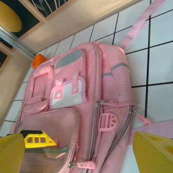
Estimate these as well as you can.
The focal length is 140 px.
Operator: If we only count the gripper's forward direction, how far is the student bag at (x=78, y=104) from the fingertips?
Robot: 202mm.
